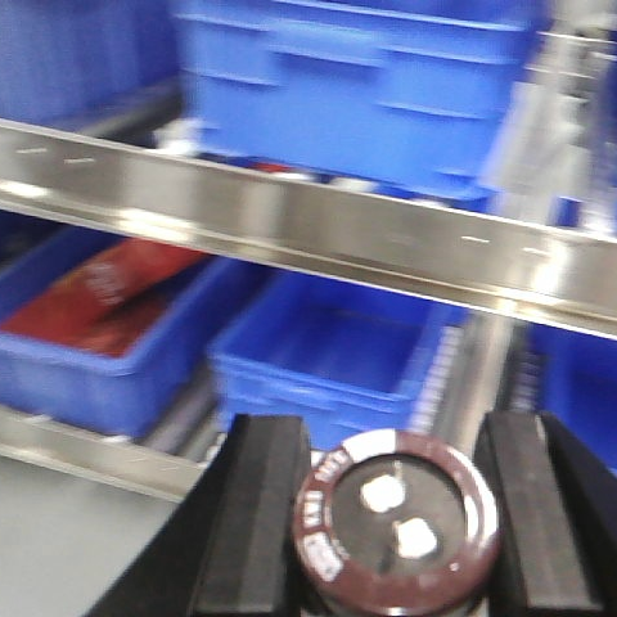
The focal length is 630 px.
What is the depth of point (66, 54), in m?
0.675
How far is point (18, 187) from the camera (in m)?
0.676
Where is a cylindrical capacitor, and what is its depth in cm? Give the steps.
Location: (396, 521)
Edge pixels: (293, 523), (496, 523)
Size in the image = 496 - 293 = 203 px
True size ~ 2.9 cm
Depth = focal length * true size / size in the image = 630 * 2.9 / 203 = 9.0 cm
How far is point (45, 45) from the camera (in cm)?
65.1
